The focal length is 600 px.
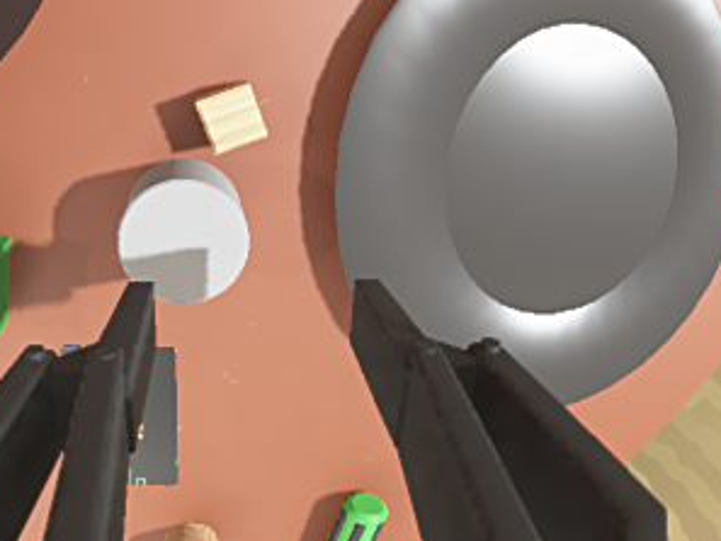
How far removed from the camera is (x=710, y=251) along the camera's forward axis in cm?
31.5

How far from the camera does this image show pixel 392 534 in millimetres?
347

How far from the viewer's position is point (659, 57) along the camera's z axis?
10.58 inches

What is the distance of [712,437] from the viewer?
20.04 inches

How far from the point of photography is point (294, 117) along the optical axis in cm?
23.8

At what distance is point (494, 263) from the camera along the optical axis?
0.285 meters

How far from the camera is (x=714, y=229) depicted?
31.1cm

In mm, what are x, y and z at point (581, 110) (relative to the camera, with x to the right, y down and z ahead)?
(108, -72, 269)

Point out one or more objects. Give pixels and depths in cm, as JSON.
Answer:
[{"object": "plate", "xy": [547, 146], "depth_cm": 27.0}, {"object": "cube", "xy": [231, 117], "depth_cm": 21.1}, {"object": "cylinder", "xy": [183, 231], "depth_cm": 20.3}]

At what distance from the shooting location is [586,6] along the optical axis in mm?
248
